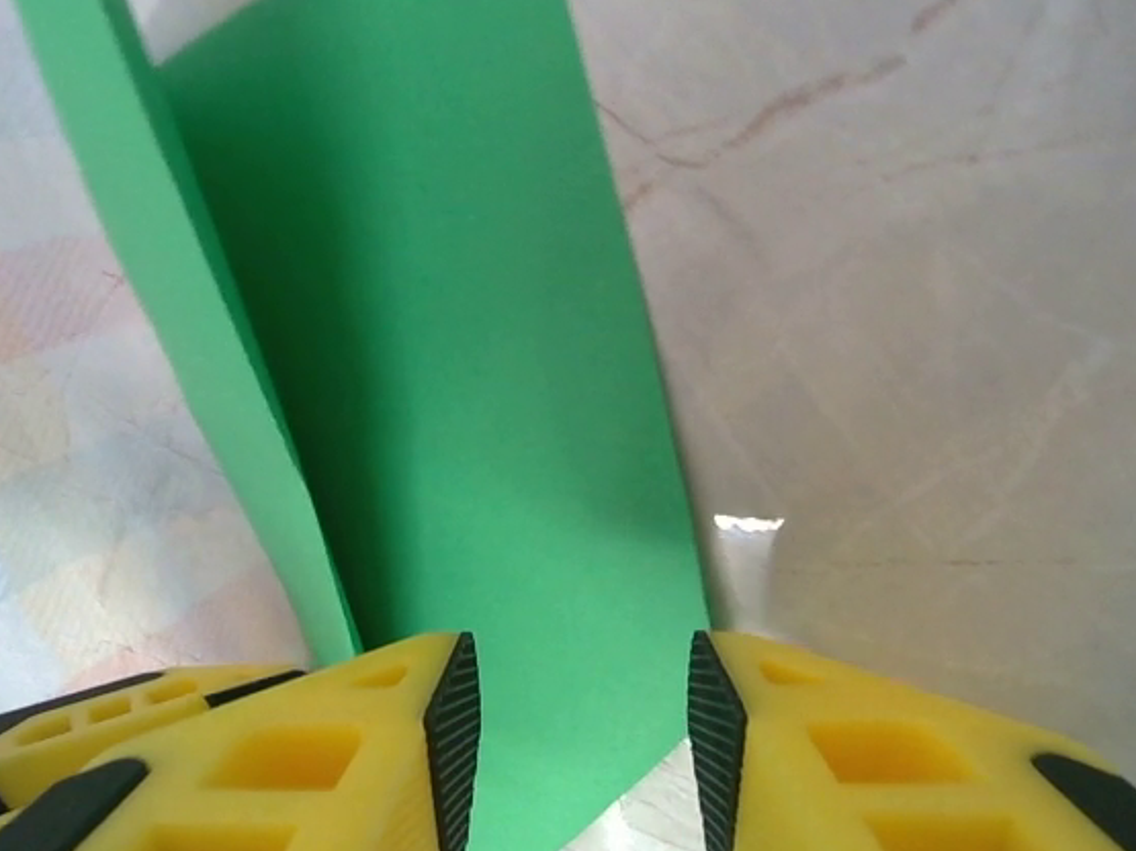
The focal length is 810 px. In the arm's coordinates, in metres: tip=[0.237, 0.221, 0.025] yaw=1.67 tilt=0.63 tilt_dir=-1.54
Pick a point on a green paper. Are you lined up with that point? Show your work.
Green paper: at (408, 203)
Going straight down, the gripper lands at: (660, 590)
Gap right in the picture ≈ -0.040 m
Gap up in the picture ≈ 0.046 m
Picture right, in the arm's axes = (cos(yaw), sin(yaw)) = (cos(1.67), sin(1.67)) = (-0.099, 0.995)
Picture up, in the arm's axes = (-sin(yaw), cos(yaw)) = (-0.995, -0.099)
Move = gap right × picture right + gap up × picture up = -0.040 × (-0.099, 0.995) + 0.046 × (-0.995, -0.099) = (-0.042, -0.044) m
Target = tip + move = (0.237, 0.221) + (-0.042, -0.044) = (0.195, 0.177) m
Distance to move = √((-0.042)² + (-0.044)²) = 0.061 m
Lined up (within 0.02 m)? 0.061 ≥ 0.02, so no
